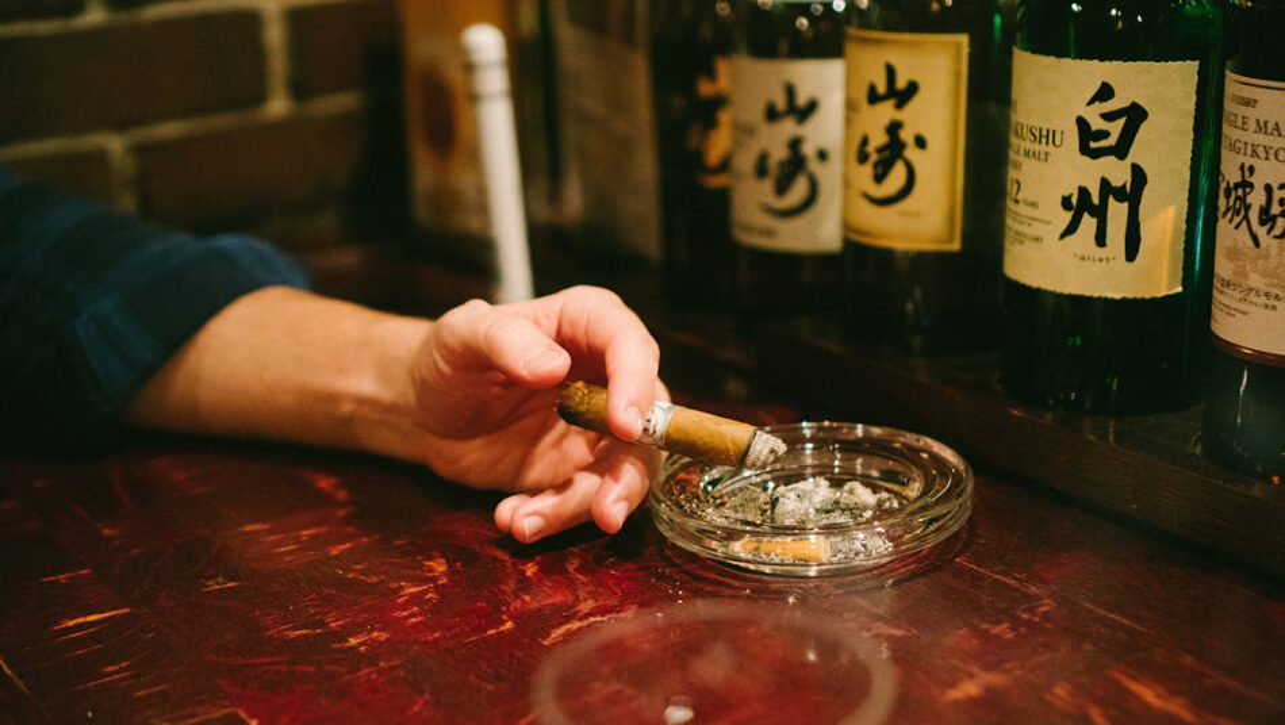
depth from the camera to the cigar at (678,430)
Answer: 66.7 cm
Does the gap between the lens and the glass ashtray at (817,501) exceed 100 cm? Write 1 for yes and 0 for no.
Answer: 0
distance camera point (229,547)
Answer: 71.3 cm
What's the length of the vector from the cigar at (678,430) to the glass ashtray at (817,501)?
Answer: 5.7 cm
